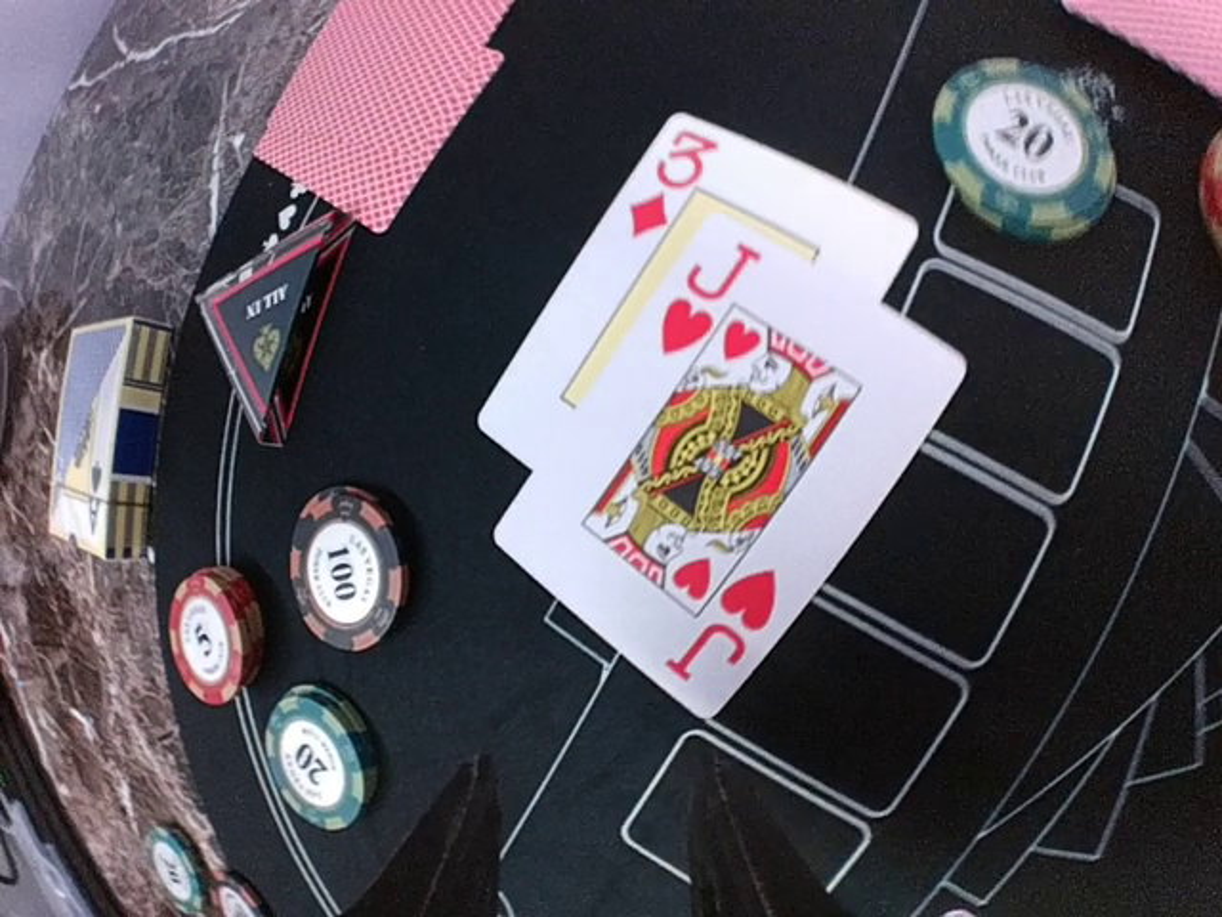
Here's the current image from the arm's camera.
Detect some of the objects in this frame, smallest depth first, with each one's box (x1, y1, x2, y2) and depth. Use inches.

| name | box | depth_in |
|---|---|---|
| green poker chip | [934, 59, 1117, 243] | 4.0 |
| jack of hearts card | [495, 218, 966, 716] | 5.0 |
| black poker chip | [290, 485, 409, 651] | 6.1 |
| green poker chip | [265, 684, 378, 831] | 6.1 |
| red poker chip | [170, 567, 263, 707] | 6.5 |
| playing card box | [197, 212, 353, 445] | 6.9 |
| red patterned playing card | [256, 0, 512, 233] | 6.9 |
| green poker chip | [145, 825, 206, 915] | 7.4 |
| playing card box | [50, 317, 172, 560] | 7.7 |

